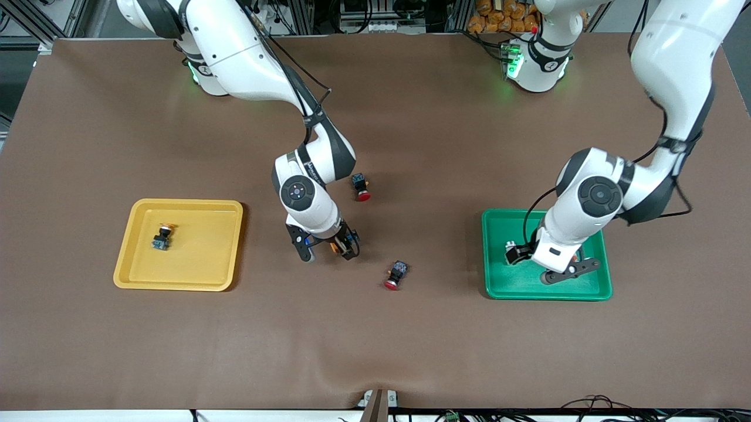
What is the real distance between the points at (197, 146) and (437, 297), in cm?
87.7
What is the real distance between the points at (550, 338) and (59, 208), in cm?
145.4
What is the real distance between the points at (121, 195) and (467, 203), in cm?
104.5
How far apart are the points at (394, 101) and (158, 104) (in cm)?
78.5
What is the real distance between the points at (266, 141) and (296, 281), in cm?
46.2
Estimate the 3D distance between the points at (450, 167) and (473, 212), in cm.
16.0
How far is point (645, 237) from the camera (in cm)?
108.9
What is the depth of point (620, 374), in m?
0.960
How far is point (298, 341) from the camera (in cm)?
100.8
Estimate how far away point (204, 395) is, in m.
0.967
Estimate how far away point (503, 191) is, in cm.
114.1
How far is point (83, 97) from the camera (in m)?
1.288
